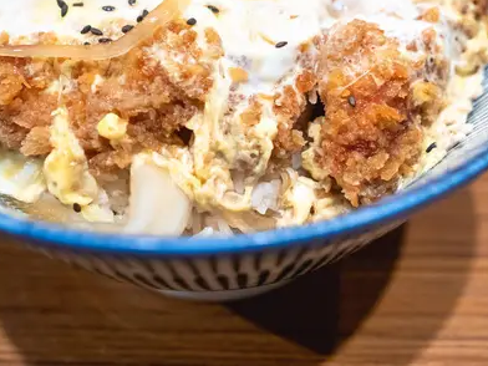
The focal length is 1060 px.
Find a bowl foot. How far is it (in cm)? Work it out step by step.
Location: (222, 293)
Endpoints: (151, 290), (293, 279)
Span in the image = sqrt((293 - 151)^2 + (290 - 279)^2) = 142 px
Physical span ≈ 3.7 cm
Depth = focal length * physical span / span in the image = 1060 * 3.7 / 142 = 27.6 cm
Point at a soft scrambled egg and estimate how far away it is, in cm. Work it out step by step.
Location: (67, 164)
Endpoints: (55, 111), (77, 203)
Span in the image = sqrt((77 - 55)^2 + (203 - 111)^2) = 95 px
Physical span ≈ 2.3 cm
Depth = focal length * physical span / span in the image = 1060 * 2.3 / 95 = 25.7 cm
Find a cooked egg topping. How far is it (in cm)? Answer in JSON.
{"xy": [243, 75], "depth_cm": 26.3}
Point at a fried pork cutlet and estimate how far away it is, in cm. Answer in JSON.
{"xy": [387, 90], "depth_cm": 26.4}
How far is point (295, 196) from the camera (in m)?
0.27
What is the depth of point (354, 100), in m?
0.26
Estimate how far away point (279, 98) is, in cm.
26.3
